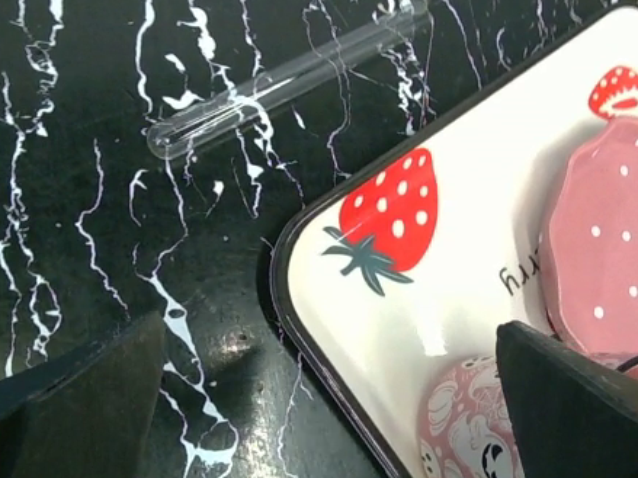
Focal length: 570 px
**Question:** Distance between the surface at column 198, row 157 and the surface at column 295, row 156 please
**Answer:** 5.1cm.

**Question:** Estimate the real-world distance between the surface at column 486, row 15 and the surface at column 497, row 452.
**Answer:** 27.6cm.

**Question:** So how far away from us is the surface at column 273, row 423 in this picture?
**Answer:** 27.4cm.

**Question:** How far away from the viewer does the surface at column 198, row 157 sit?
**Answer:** 28.8cm.

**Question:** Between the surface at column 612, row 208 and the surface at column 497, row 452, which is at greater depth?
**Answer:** The surface at column 612, row 208.

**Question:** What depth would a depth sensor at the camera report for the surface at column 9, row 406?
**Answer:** 8.5cm.

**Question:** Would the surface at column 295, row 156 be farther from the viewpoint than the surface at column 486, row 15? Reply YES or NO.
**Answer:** NO.

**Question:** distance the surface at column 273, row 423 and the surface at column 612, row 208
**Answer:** 24.9cm.

